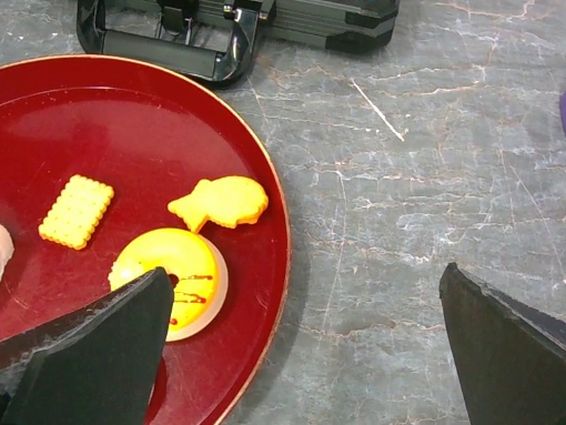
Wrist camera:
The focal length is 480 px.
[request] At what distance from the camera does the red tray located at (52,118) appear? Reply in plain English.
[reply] Somewhere near 35.2 centimetres.
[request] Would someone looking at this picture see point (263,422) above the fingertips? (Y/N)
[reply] N.
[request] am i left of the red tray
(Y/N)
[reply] N
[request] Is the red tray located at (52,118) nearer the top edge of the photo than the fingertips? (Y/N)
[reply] Y.
